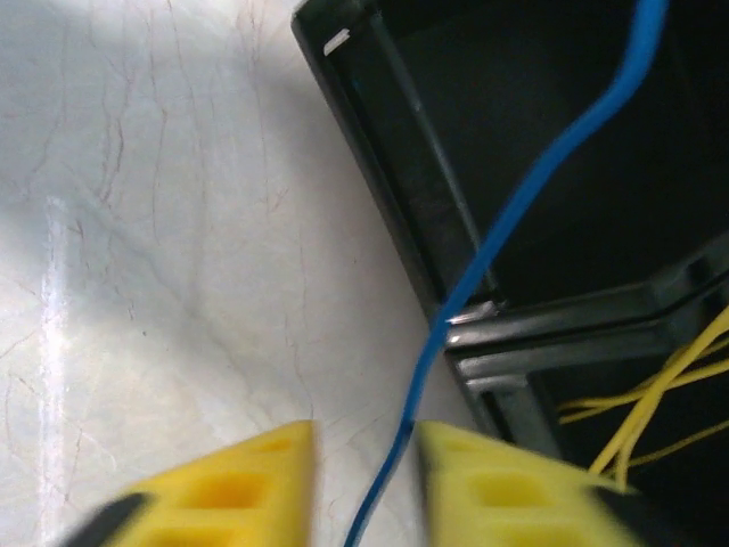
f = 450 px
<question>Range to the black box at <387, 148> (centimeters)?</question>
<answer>13.9</answer>
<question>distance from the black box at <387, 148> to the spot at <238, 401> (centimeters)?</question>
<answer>10.5</answer>
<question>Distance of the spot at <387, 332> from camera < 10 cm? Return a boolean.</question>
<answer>false</answer>
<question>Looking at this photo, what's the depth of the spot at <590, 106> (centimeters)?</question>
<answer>19.5</answer>
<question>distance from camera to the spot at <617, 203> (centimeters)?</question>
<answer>19.8</answer>
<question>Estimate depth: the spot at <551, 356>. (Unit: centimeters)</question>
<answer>13.1</answer>
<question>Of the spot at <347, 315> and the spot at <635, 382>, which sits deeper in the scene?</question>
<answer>spot at <635, 382></answer>
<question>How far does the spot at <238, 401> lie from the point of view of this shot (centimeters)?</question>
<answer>16.6</answer>
